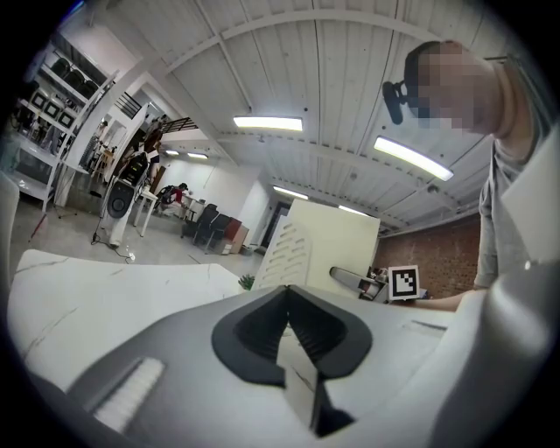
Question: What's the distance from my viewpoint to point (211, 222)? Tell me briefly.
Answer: The camera is 3.24 m from point (211, 222).

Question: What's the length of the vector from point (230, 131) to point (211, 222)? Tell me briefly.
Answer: Roughly 2.36 m in a straight line.

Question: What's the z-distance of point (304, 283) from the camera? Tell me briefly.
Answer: About 0.30 m.

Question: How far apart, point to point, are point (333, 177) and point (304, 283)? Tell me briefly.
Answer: Straight line: 3.28 m.

